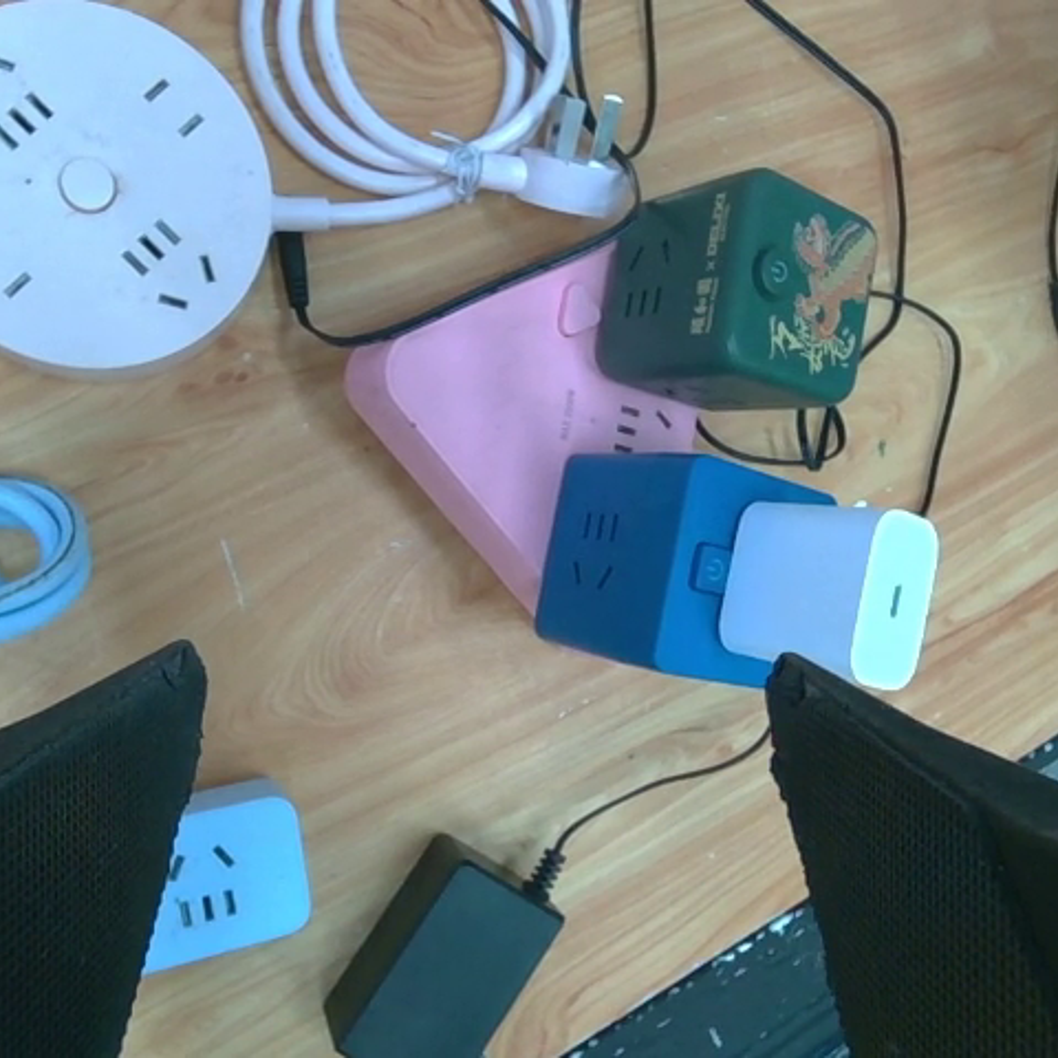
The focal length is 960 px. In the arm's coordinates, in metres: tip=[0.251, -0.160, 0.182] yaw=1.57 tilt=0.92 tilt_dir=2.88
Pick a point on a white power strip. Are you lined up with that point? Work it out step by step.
White power strip: pixel (236, 893)
Going straight down, the gripper lands at: (317, 595)
Gap right in the image ≈ -0.026 m
Gap up in the image ≈ -0.087 m
Image right, in the arm's axes = (cos(yaw), sin(yaw)) = (cos(1.57), sin(1.57)) = (0.001, 1.000)
Image up, in the arm's axes = (-sin(yaw), cos(yaw)) = (-1.000, 0.001)
Move = gap right × image right + gap up × image up = -0.026 × (0.001, 1.000) + (-0.087) × (-1.000, 0.001) = (0.087, -0.026) m
Goal = tip + move = (0.251, -0.160) + (0.087, -0.026) = (0.338, -0.186) m
Distance to move = √(0.087² + (-0.026)²) = 0.091 m
Lined up (within 0.02 m)? 0.091 ≥ 0.02, so no
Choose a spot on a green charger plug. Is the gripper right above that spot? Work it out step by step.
Green charger plug: pixel (743, 265)
Going straight down, the gripper lands at: (317, 595)
Gap right in the image ≈ 0.096 m
Gap up in the image ≈ 0.093 m
Image right, in the arm's axes = (cos(yaw), sin(yaw)) = (cos(1.57), sin(1.57)) = (0.001, 1.000)
Image up, in the arm's axes = (-sin(yaw), cos(yaw)) = (-1.000, 0.001)
Move = gap right × image right + gap up × image up = 0.096 × (0.001, 1.000) + 0.093 × (-1.000, 0.001) = (-0.093, 0.096) m
Goal = tip + move = (0.251, -0.160) + (-0.093, 0.096) = (0.158, -0.064) m
Distance to move = √((-0.093)² + 0.096²) = 0.134 m
Lined up (within 0.02 m)? 0.134 ≥ 0.02, so no
